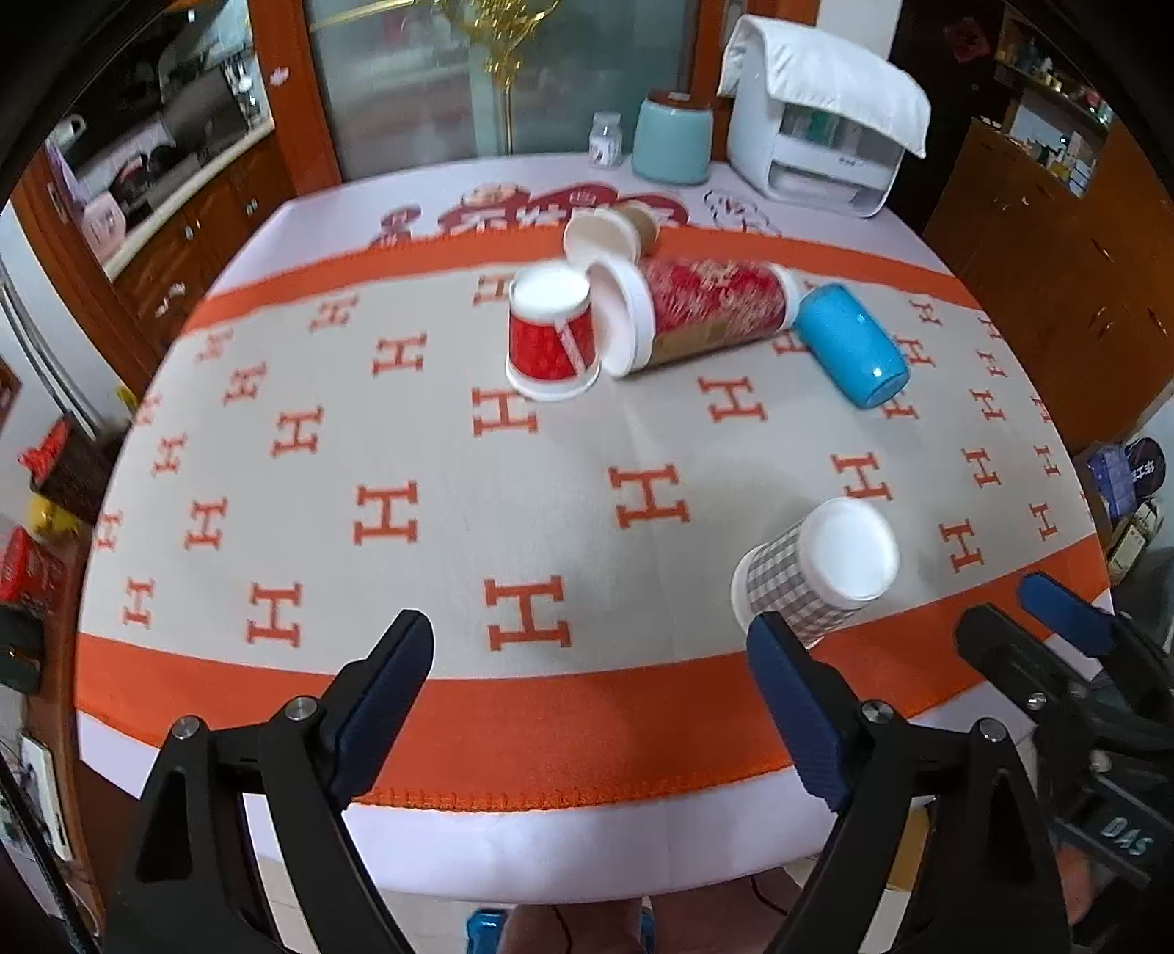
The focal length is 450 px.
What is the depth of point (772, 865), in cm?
17.9
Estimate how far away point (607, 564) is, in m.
0.265
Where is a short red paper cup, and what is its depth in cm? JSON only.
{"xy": [552, 362], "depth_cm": 29.4}
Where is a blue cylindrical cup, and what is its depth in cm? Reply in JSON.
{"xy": [845, 339], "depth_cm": 30.7}
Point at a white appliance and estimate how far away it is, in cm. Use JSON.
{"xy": [825, 144], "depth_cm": 43.0}
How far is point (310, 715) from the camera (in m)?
0.067
